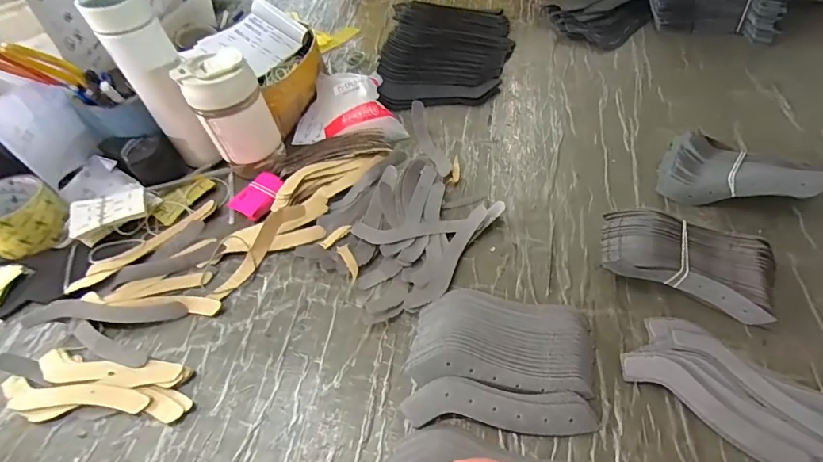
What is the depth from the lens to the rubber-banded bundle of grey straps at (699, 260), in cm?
47.4
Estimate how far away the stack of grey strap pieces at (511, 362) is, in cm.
42.6
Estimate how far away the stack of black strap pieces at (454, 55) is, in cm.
75.6
